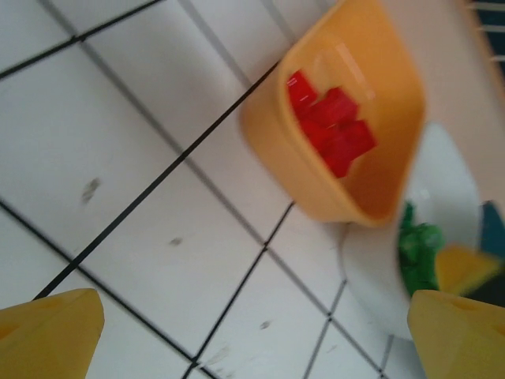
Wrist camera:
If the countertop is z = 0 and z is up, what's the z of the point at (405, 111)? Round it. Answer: 0.04 meters
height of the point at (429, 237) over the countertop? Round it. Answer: 0.04 meters
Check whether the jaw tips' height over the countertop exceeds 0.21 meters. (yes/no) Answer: no
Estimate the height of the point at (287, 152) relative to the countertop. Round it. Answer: 0.04 meters
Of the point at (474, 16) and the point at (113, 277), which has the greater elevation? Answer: the point at (474, 16)
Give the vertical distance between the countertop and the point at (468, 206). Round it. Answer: 0.06 meters
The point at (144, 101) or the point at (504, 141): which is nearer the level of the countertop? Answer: the point at (144, 101)
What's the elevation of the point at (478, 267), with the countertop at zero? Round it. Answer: 0.14 meters
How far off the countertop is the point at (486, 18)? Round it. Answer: 0.12 meters
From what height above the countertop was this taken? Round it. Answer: 0.20 meters
